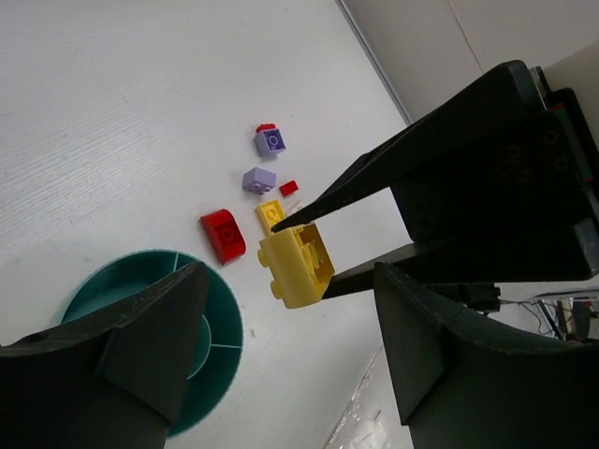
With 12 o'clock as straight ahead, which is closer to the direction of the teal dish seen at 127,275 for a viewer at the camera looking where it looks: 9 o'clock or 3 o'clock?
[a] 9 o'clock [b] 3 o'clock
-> a
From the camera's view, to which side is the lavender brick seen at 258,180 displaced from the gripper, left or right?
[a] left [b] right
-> a
